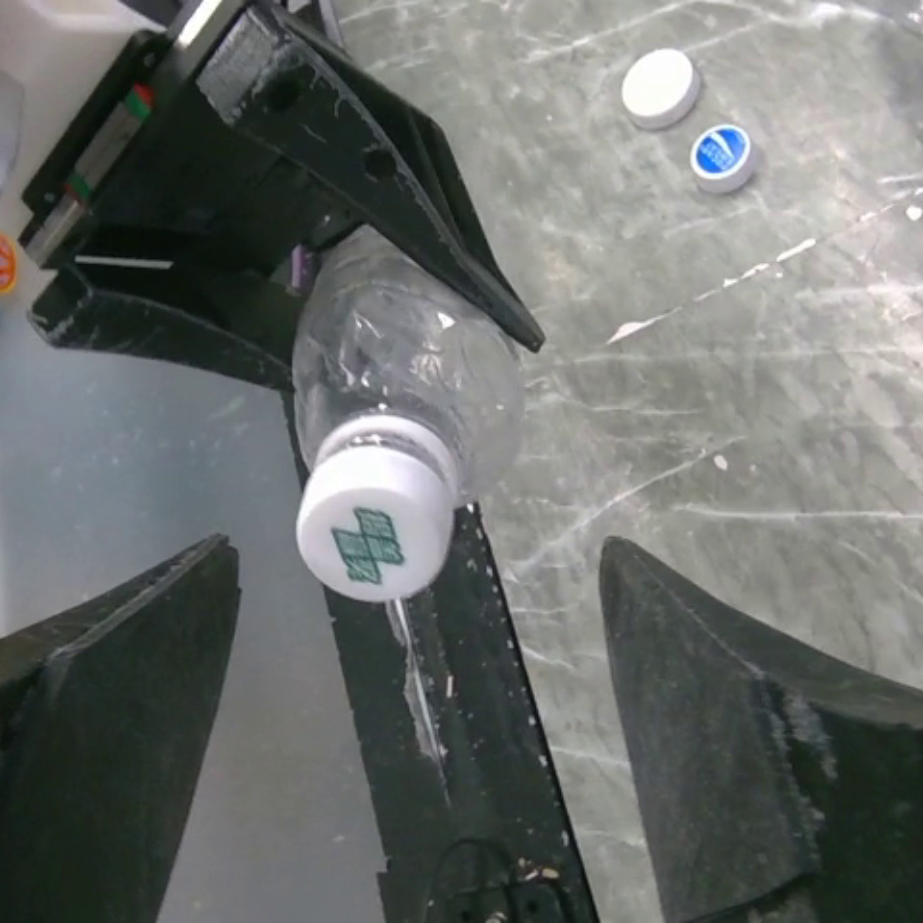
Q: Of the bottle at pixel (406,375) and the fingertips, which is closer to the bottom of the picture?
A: The fingertips.
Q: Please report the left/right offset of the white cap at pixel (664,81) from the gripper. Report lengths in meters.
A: 0.122 m to the right.
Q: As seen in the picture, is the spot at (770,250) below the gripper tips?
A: No.
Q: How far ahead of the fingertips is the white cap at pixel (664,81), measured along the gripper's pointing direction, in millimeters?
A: 337 mm.
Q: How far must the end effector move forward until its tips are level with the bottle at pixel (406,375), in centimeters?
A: 4.4 cm.
